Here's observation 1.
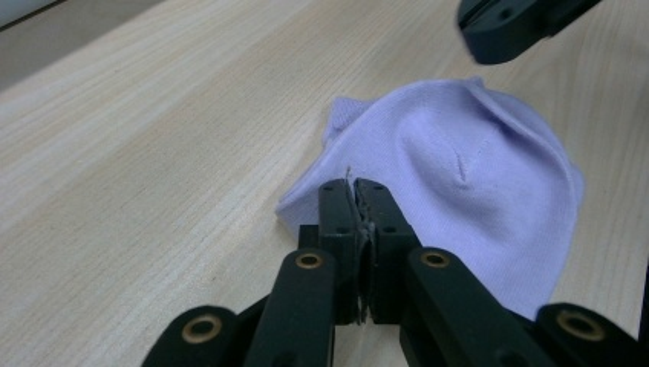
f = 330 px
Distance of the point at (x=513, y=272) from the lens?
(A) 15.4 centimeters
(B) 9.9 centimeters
B
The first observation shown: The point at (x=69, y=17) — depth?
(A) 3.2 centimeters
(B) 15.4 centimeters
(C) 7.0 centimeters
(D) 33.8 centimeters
B
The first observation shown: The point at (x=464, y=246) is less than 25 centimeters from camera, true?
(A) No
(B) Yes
B
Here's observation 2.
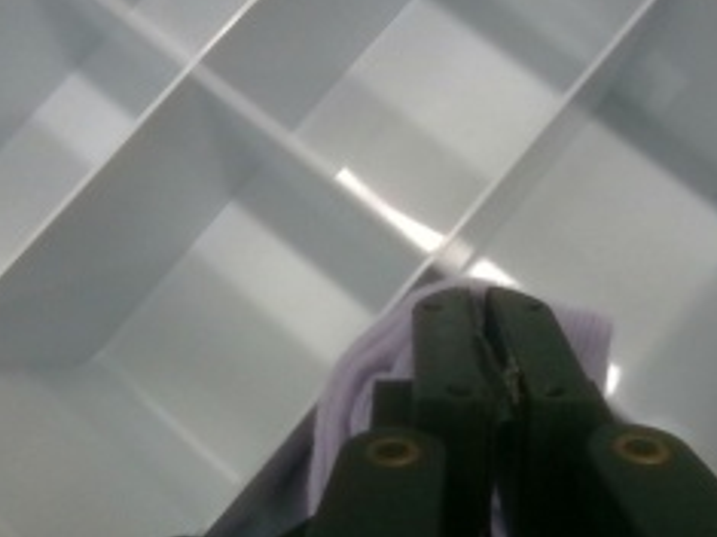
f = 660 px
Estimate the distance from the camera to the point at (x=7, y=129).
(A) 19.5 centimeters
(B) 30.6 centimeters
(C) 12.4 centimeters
A
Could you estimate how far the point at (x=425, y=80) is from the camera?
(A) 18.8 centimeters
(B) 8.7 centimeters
A
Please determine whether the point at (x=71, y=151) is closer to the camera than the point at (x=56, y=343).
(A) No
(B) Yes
A
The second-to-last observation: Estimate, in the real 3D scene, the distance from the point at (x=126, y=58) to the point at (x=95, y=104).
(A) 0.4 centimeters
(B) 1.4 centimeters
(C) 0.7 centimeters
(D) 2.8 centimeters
D
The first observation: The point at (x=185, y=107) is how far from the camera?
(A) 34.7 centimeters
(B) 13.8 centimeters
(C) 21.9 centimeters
B
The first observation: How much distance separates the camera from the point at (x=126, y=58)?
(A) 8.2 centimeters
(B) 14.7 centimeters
B
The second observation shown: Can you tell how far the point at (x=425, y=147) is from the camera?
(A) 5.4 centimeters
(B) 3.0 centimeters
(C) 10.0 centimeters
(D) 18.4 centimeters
D
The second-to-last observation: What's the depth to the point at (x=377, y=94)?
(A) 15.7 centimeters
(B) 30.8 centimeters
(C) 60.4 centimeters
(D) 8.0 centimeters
A
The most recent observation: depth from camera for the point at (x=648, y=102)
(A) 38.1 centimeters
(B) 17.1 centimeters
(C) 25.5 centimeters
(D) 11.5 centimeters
B
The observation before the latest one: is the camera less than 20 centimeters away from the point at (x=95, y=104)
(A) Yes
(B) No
A
